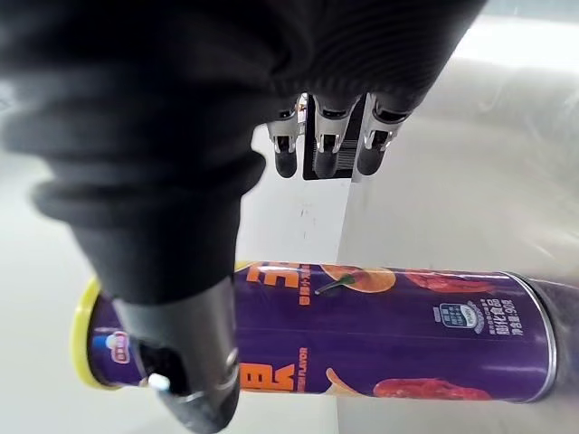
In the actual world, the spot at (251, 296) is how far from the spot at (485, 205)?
roughly 19cm

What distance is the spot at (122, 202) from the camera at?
Maybe 5cm.

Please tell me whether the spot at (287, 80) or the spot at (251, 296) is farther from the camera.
That would be the spot at (251, 296).

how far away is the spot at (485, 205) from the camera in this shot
Close to 20cm.

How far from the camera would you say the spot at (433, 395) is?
Close to 12cm.

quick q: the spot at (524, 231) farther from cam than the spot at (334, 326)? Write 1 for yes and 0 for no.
1

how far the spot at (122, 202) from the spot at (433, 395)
About 14cm.

